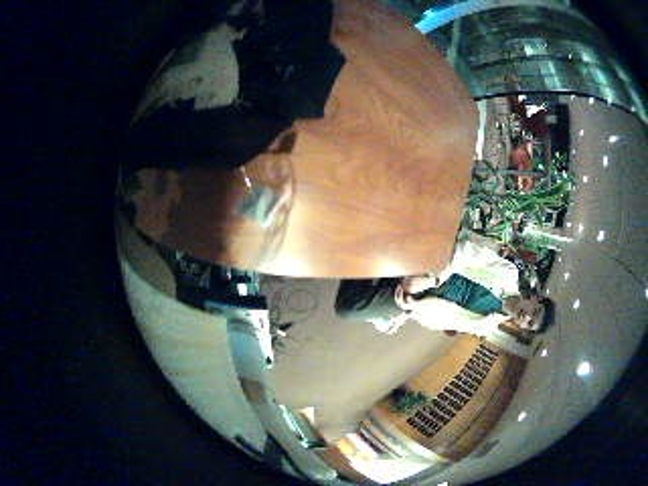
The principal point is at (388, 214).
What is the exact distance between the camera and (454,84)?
342 millimetres

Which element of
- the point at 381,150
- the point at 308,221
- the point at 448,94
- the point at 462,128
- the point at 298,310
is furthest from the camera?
the point at 298,310

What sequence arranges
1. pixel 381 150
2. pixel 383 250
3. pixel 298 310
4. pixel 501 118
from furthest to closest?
pixel 501 118 > pixel 298 310 > pixel 383 250 > pixel 381 150

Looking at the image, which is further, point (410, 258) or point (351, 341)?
point (351, 341)

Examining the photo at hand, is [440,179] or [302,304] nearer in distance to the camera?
[440,179]

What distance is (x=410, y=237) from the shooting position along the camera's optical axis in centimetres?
32.3

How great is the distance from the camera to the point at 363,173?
0.751 ft

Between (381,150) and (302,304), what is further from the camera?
(302,304)

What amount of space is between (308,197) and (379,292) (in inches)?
24.33

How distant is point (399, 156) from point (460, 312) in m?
0.80

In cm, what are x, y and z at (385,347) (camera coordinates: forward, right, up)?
(163.4, -3.8, -180.1)

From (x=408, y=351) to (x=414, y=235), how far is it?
9.633ft

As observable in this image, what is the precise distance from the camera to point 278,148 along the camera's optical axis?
15.0 centimetres

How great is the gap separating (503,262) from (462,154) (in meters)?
0.66

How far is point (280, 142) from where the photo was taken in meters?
0.15

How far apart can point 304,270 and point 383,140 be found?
23.8 cm

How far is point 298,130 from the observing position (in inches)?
6.26

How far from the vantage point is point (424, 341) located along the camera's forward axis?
2.36 metres

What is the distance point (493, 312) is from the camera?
61.4 centimetres

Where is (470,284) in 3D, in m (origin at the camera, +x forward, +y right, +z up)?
(0.708, 0.441, -0.378)

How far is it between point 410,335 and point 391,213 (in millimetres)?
2549

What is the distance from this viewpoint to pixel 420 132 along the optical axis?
0.943 ft

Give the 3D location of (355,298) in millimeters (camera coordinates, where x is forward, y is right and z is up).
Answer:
(601, -145, -369)
